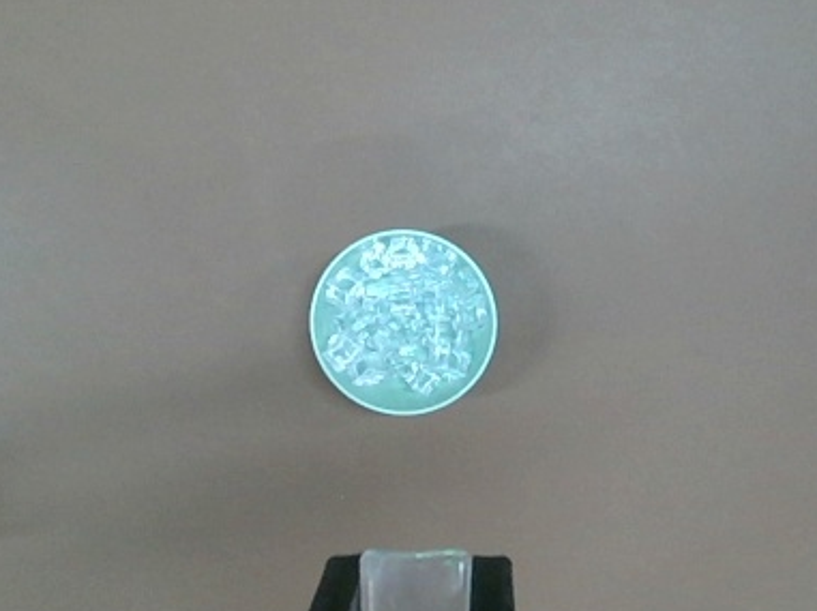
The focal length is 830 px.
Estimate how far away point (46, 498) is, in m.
0.665
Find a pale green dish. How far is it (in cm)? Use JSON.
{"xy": [389, 397], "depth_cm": 61.3}
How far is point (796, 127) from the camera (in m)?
0.631
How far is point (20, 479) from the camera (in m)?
0.663
